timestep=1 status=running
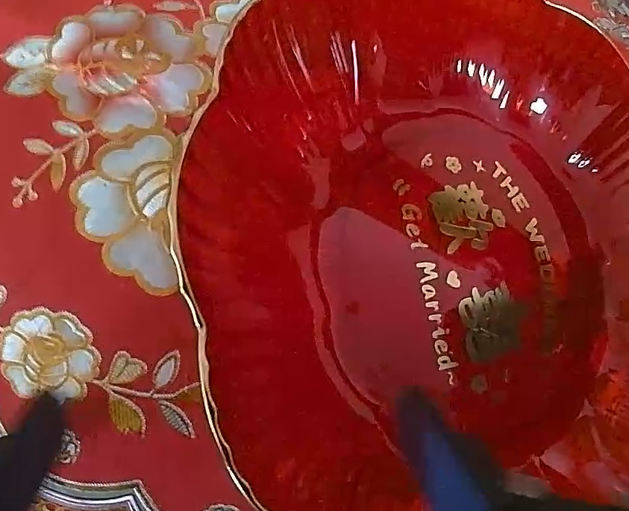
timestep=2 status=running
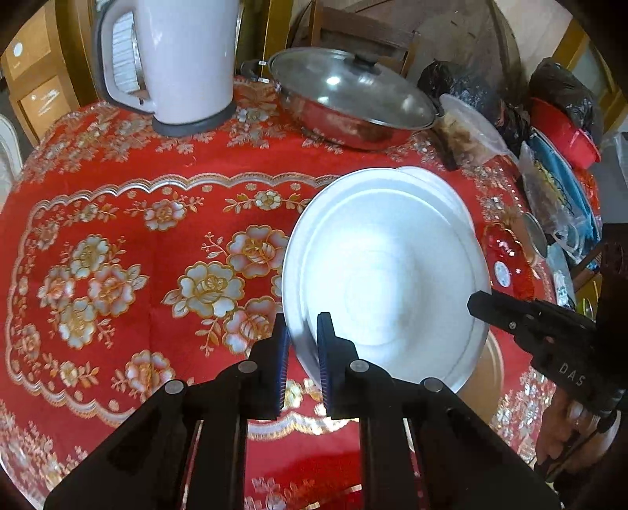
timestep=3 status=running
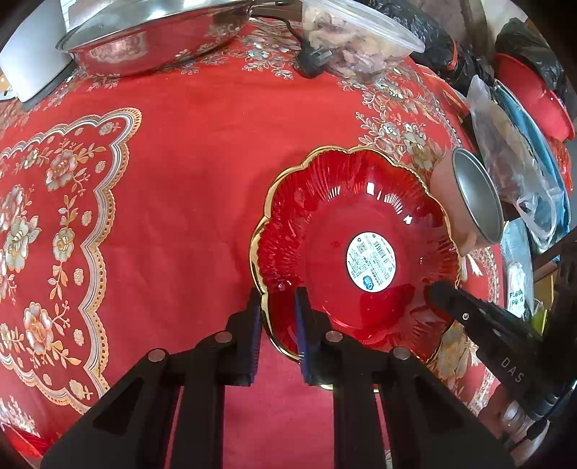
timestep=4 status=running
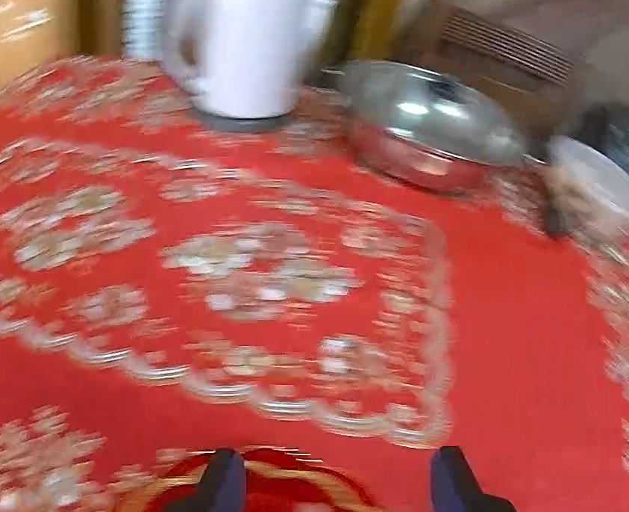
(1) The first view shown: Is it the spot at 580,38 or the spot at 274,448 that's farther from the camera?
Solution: spot at 580,38
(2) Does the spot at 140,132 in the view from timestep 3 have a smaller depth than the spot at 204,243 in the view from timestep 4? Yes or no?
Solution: yes
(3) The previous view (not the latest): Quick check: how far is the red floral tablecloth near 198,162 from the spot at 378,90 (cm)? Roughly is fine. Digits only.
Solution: 25
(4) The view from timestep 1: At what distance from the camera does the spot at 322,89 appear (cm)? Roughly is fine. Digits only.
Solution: 13
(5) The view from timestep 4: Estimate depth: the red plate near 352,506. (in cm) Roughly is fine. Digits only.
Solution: 20
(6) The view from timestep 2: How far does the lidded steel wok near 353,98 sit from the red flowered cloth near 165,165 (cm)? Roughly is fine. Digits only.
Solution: 33
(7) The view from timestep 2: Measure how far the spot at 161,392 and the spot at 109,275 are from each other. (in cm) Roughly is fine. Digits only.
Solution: 21
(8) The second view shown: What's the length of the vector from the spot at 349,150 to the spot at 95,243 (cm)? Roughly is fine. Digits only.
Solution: 36
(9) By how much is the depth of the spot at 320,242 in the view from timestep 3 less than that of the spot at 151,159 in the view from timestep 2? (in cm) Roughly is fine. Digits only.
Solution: 11
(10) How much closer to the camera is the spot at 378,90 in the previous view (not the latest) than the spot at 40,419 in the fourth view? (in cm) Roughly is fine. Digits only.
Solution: 6
